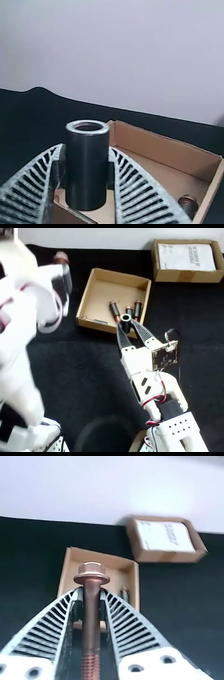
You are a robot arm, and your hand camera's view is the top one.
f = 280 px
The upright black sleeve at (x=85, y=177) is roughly 2 cm across.
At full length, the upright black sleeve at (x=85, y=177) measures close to 4 cm.
